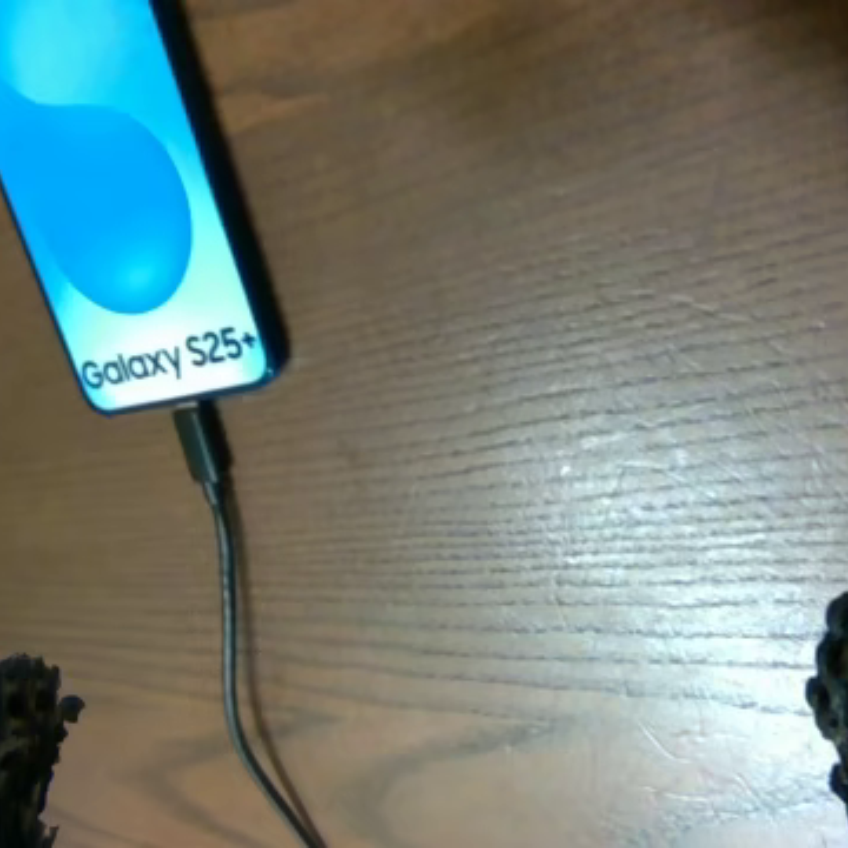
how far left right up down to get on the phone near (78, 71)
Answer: Along its own axes, the gripper should go toward the phone by 84 millimeters left and 72 millimeters up.
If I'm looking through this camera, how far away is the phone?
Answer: Relative to the camera, the phone sits at a depth of 193 millimeters.
